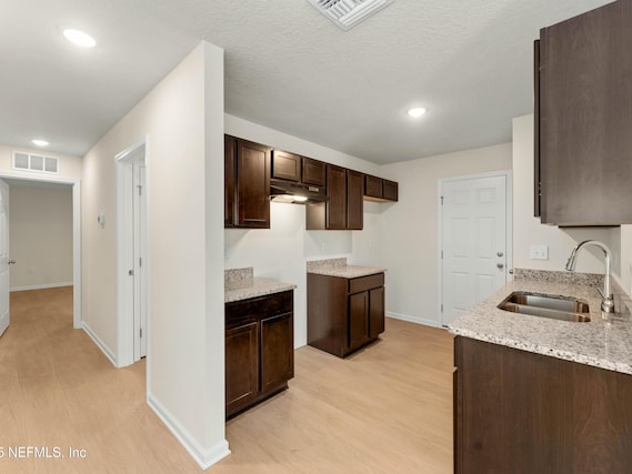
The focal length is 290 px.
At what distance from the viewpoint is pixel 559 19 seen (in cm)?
153

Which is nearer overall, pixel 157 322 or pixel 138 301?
pixel 157 322

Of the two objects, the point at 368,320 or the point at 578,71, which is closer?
the point at 578,71

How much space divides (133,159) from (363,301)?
9.24ft

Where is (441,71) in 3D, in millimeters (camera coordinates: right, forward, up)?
(874, 2031, 1152)

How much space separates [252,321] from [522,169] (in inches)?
110

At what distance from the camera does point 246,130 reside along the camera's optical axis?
9.73ft

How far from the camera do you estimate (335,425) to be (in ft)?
6.91

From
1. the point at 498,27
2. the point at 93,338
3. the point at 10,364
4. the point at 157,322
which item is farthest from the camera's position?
the point at 93,338

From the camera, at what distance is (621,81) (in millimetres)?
1029

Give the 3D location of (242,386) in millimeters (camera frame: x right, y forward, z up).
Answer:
(-551, 2209, -1128)

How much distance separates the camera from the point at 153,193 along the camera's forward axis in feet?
7.38

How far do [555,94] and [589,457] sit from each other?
137cm

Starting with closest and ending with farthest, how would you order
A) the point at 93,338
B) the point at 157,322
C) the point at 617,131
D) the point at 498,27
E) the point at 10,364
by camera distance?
the point at 617,131, the point at 498,27, the point at 157,322, the point at 10,364, the point at 93,338

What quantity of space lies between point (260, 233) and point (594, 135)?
262cm

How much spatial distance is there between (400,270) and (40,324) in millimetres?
5430

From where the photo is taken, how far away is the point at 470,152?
395cm

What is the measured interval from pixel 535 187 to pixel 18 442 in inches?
132

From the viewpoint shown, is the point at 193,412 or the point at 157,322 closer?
the point at 193,412

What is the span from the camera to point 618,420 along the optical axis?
1.00 m

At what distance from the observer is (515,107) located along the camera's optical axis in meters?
2.58

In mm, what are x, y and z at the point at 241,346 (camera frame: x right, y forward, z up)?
(-553, 2183, -817)

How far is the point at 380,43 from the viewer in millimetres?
1729
